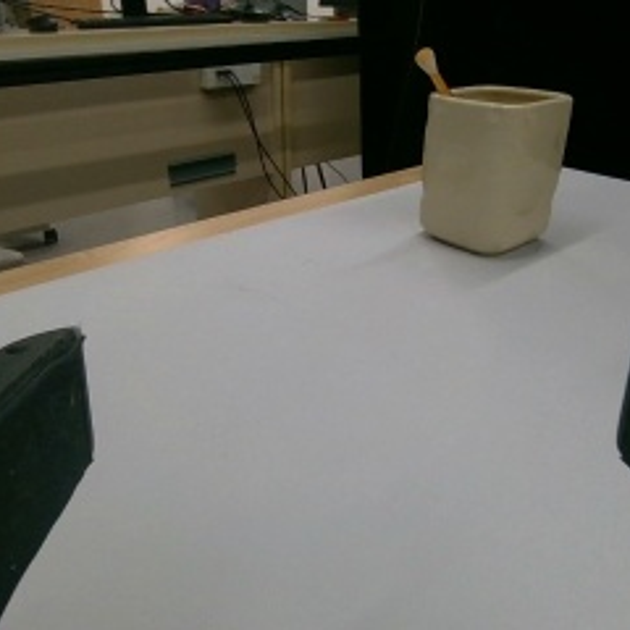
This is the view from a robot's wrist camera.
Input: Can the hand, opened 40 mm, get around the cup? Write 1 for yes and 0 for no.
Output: 0
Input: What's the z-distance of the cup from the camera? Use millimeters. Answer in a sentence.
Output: The camera depth at the cup is 372 mm.
